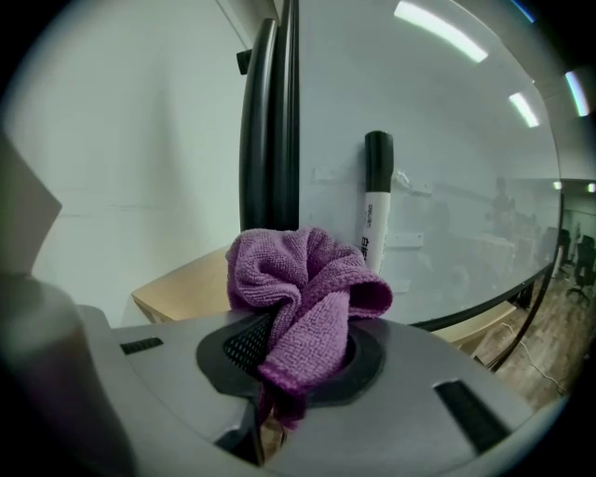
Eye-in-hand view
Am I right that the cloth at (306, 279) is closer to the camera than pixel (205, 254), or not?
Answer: yep
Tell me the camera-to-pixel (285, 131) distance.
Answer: 9.6 centimeters
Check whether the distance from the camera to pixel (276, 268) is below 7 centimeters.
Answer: nope
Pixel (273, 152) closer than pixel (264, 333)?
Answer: nope
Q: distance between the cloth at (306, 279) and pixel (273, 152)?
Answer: 9.6 centimeters
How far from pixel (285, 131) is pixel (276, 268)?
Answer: 10.4 centimeters
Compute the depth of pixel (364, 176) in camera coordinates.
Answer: 8.2 centimeters
